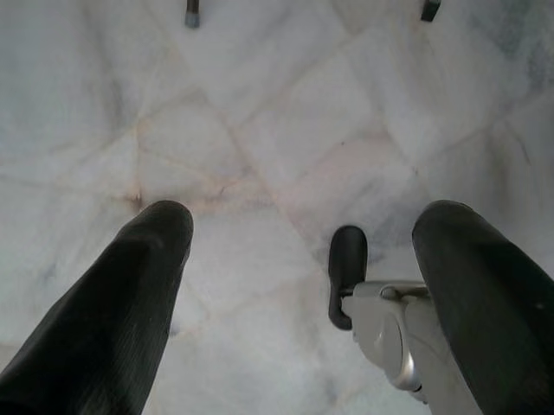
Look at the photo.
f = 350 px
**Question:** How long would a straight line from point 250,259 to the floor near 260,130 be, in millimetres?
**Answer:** Roughly 238 millimetres

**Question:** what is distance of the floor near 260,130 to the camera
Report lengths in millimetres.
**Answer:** Roughly 637 millimetres

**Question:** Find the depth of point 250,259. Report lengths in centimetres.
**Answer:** Roughly 64.1 centimetres

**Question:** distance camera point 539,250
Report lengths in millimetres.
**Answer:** Roughly 648 millimetres

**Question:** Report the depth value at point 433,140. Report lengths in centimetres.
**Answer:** Roughly 63.7 centimetres

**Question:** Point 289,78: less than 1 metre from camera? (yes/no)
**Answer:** Yes

